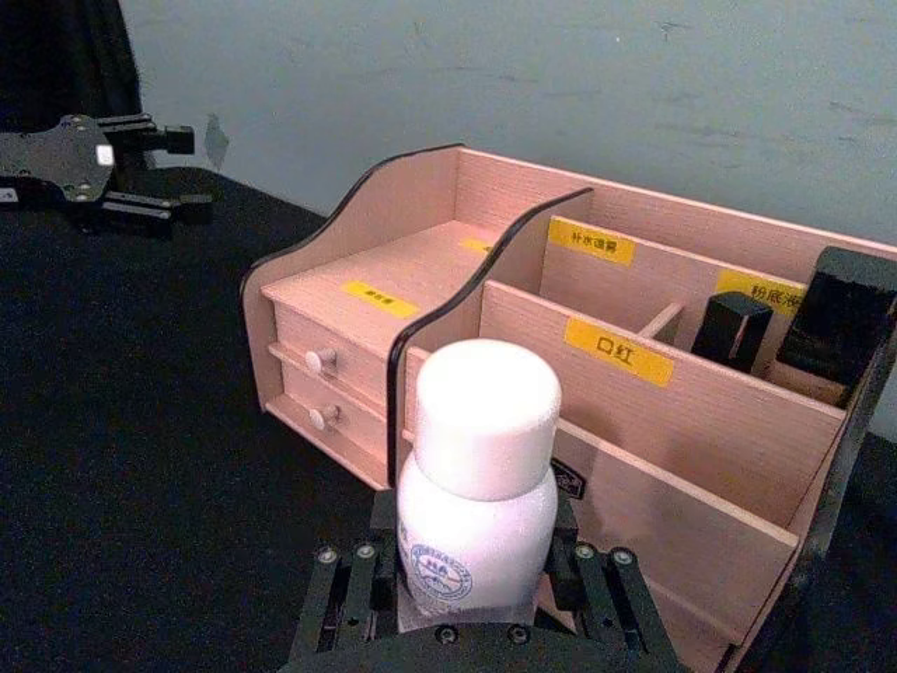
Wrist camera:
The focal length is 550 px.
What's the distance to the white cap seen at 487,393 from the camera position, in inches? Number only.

4.6

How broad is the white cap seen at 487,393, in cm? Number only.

3.0

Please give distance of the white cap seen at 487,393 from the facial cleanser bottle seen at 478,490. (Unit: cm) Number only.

2.2

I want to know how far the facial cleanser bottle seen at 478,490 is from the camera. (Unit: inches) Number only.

4.8

